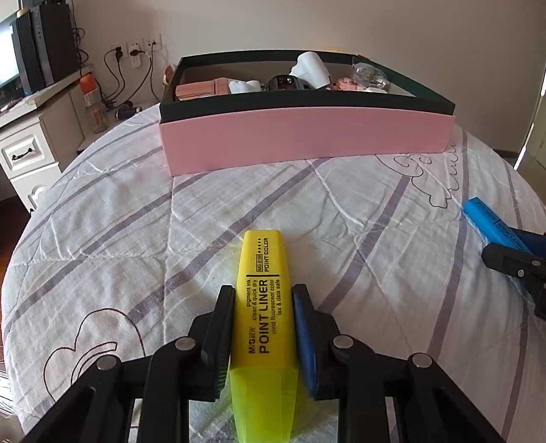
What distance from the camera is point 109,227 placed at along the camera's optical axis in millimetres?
149

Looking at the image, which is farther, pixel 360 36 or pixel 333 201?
pixel 360 36

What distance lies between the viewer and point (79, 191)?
0.17 meters

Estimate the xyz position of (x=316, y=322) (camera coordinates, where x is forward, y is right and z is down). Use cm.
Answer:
(9.0, 1.6, 3.7)

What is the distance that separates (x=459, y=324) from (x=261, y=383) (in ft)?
0.35

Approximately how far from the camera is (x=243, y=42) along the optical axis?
41.13 inches

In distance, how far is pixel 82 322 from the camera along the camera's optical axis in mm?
101

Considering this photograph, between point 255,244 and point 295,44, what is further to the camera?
point 295,44

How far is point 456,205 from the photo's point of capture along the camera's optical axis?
178mm

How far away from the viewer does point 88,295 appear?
112 millimetres

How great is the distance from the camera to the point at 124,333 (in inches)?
3.98

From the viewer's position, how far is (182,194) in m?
0.17

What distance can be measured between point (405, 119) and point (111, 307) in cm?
26.2

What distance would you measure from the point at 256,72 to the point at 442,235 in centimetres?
34.2

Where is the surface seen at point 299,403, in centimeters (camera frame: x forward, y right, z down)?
(8.6, 1.1, 7.1)

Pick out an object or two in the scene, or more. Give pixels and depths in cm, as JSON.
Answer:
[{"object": "yellow plastic highlighter", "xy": [264, 286], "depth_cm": 11.1}]

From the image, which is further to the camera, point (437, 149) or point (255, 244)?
point (437, 149)

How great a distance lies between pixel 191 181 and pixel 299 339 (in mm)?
140
